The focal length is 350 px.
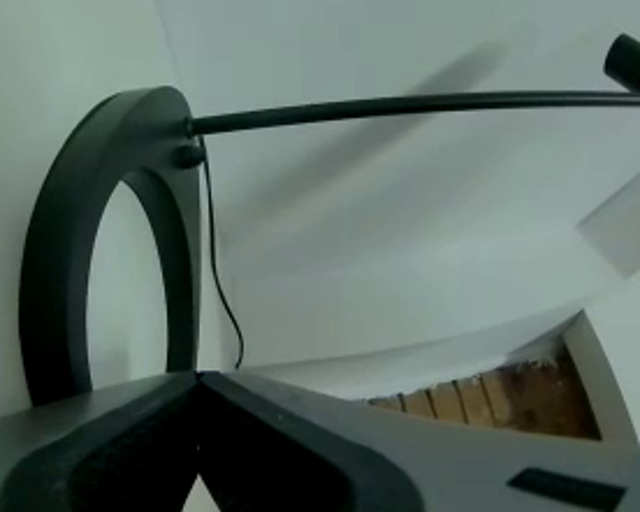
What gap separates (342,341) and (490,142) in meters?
0.322

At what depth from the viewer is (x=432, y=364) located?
0.616 m

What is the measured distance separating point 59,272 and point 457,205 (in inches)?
20.79

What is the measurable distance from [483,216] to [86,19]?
576mm

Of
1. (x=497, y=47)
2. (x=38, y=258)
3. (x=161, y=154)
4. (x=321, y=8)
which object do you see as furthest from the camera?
(x=497, y=47)

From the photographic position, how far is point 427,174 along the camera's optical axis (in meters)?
0.453

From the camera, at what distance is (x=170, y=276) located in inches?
6.64

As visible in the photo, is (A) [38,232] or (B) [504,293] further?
(B) [504,293]

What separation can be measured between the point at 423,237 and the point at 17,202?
548 mm

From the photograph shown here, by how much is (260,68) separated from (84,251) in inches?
10.66

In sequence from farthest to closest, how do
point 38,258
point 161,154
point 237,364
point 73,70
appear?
point 237,364 → point 161,154 → point 73,70 → point 38,258

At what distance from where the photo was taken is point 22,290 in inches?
2.44

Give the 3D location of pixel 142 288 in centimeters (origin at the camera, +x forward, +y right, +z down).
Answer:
(14.0, -7.6, 1.6)

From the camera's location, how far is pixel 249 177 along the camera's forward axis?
15.08 inches

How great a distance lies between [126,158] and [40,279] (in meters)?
0.053

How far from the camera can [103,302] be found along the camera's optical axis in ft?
0.339

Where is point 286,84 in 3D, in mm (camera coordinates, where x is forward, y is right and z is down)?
(306, -24, -160)

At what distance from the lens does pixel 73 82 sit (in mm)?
91

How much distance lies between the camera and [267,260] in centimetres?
51.0

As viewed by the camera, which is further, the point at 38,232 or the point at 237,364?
the point at 237,364

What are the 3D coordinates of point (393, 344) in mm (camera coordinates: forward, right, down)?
(516, 104, 123)

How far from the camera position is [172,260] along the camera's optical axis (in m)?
0.167

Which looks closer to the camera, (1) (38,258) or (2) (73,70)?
(1) (38,258)
